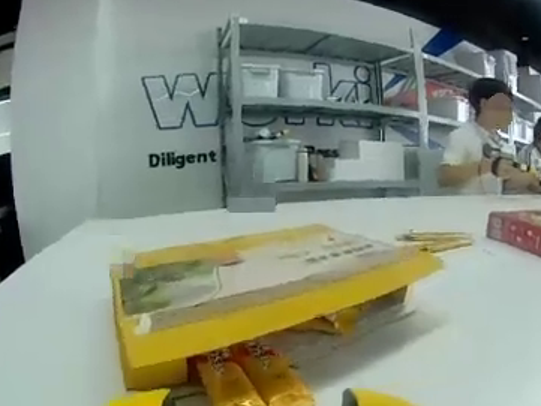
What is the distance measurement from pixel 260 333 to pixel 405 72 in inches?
128.17

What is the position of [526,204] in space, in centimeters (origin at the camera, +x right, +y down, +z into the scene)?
(98.0, -3.7, 92.3)

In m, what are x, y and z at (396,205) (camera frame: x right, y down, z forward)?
(0.356, 0.001, 0.851)

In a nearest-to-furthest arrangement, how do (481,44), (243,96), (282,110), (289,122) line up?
(243,96) → (282,110) → (289,122) → (481,44)

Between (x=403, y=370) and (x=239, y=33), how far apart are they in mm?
2091

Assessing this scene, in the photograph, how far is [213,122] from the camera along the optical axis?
2.400 m

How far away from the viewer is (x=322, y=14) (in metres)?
2.565

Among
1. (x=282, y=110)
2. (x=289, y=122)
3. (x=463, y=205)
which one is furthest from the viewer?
(x=289, y=122)

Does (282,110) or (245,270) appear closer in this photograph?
(245,270)

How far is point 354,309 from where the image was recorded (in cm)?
23.1

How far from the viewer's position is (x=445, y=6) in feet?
8.589

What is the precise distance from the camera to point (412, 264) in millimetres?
220

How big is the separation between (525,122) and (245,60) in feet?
11.043

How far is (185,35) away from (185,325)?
2.610 m

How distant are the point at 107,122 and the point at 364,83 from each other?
2.284m

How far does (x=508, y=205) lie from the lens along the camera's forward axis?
0.893m

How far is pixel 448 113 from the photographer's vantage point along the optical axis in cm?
261.2

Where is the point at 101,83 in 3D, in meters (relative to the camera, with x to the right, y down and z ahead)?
(-1.284, -0.968, 2.072)

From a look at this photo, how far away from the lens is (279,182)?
2107 millimetres

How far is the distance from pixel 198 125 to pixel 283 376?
2382 millimetres

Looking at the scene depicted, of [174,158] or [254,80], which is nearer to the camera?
[254,80]

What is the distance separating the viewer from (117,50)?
2.076 metres

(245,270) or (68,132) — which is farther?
(68,132)
